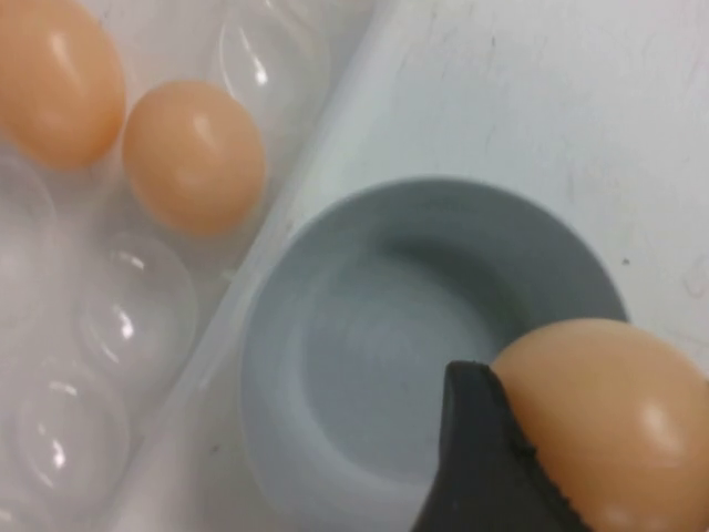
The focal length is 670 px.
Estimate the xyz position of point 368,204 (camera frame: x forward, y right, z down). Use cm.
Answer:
(22.5, 0.4, -2.3)

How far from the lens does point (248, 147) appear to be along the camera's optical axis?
0.221 meters

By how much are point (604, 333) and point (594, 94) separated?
16.4 centimetres

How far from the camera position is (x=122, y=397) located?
0.817 feet

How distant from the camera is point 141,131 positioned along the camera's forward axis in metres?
0.216

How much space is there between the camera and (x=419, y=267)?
0.795 feet

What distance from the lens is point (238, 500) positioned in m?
0.251

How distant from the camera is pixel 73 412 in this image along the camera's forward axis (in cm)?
24.9

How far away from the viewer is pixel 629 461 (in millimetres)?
105

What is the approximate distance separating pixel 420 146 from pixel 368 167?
0.070ft

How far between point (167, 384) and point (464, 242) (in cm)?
12.0

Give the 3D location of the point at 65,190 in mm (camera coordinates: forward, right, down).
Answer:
(252, -108, -31)

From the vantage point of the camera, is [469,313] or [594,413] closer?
[594,413]

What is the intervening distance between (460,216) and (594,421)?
0.126m

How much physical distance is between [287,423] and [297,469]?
0.052 ft

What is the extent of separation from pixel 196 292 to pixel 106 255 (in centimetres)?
3.6

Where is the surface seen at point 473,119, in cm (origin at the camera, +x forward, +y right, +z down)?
(25.7, 4.4, -5.9)

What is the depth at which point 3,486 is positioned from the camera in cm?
24.9

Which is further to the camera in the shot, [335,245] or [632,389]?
[335,245]

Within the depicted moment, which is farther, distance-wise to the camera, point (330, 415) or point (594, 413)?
point (330, 415)

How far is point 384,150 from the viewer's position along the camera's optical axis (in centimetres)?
25.6
